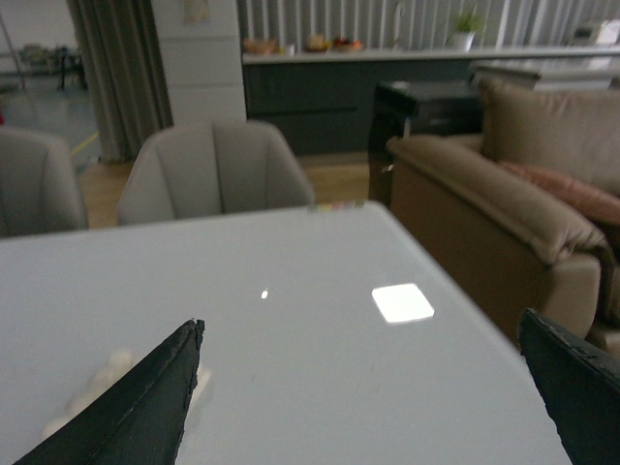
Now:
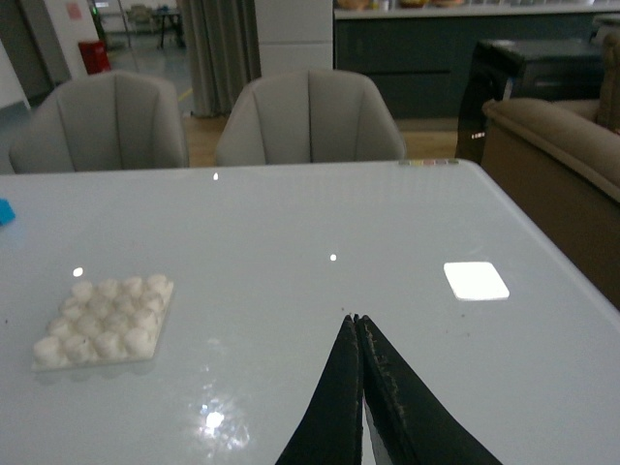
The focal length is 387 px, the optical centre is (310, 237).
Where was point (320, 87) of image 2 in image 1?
[225, 138]
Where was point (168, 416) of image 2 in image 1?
out of view
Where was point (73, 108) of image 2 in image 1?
out of view
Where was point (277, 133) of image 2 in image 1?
[184, 185]
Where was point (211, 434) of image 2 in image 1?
out of view
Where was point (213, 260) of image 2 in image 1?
[112, 337]
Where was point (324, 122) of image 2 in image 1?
[232, 172]
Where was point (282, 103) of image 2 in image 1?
[187, 155]
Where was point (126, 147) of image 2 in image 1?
[12, 211]
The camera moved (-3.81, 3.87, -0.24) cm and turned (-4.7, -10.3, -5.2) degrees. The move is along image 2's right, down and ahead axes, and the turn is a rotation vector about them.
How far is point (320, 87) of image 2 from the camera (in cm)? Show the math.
Same point in image 1: (225, 138)
Lens distortion: small
With the camera's turn undone = (225, 138) rotated by (4.7, 10.3, 5.2) degrees = (305, 102)
Parallax in x = 305 - 320 = -15 px
Pixels from centre = 305 - 310 = -5 px
Depth = (focal length × move right - pixels from centre × move ahead) / parallax = (387 × (-3.81) - (-5) × (-0.24)) / (-15) = (-1474.47 - 1.2) / (-15) = -1475.67 / (-15) = 98.4 cm
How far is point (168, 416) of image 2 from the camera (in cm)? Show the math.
Same point in image 1: out of view, so can't triangulate
Depth by eye ≈ 36.9 cm
